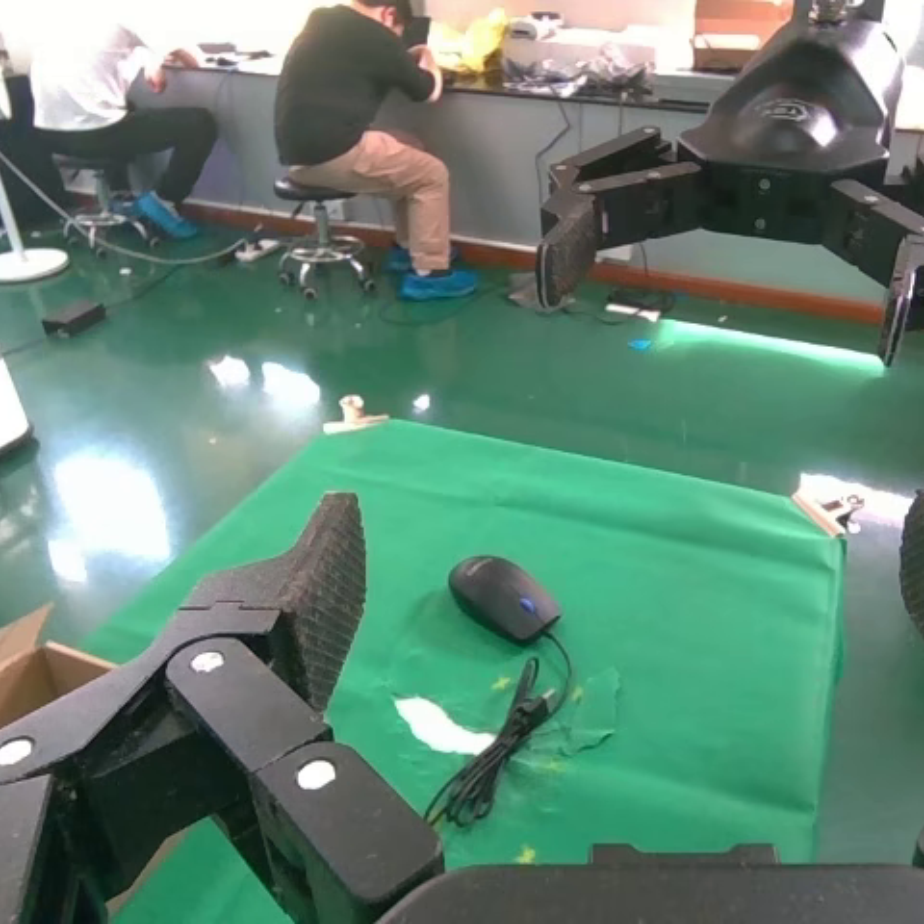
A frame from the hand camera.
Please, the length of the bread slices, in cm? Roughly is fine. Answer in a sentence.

I can't tell, because I don't see any bread slices.

